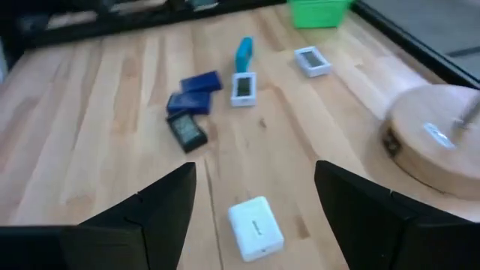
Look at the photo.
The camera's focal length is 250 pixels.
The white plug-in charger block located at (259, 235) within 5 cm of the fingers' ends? Nope
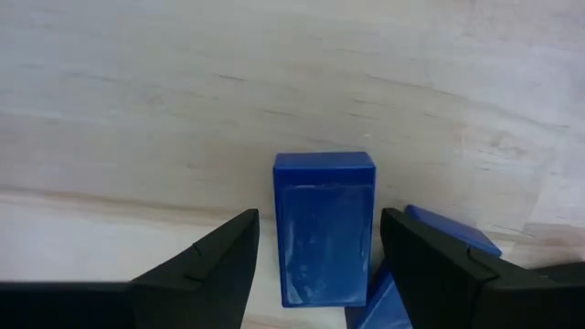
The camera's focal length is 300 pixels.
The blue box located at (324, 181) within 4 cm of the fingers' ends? Yep
